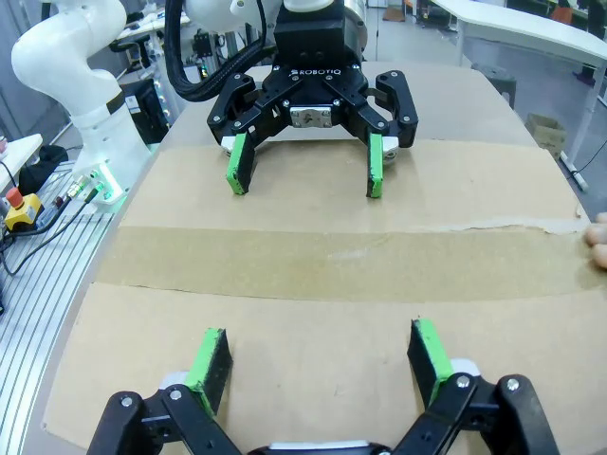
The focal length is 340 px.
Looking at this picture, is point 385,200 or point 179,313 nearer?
point 179,313

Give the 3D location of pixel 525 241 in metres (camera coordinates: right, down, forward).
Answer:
(0.130, 0.004, 0.173)

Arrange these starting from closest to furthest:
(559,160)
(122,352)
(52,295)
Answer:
(122,352), (52,295), (559,160)

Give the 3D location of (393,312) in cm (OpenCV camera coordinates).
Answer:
(4.1, 3.6, 15.4)

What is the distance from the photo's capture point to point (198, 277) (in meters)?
0.19

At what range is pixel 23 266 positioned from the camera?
1.751ft

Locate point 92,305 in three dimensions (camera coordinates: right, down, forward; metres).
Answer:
(-0.122, 0.041, 0.168)

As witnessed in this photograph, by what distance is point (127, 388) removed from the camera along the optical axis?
13.5cm

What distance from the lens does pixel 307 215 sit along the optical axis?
218mm

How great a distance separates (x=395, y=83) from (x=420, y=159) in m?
0.06

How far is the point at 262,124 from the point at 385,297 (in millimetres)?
154

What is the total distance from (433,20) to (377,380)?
4411 millimetres

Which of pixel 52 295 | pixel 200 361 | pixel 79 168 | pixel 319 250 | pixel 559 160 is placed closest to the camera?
pixel 200 361

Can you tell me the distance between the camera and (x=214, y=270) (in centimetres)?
19.4

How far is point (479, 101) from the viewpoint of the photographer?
0.52 metres

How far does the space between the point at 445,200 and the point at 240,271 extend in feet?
0.46

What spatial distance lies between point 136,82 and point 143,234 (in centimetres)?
203.4

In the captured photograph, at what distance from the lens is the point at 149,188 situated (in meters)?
0.25

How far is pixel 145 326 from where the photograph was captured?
0.521 feet

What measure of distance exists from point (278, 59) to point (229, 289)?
182 millimetres

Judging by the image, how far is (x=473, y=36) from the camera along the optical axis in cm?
102.3

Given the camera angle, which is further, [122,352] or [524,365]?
[122,352]

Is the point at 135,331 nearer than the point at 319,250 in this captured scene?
Yes
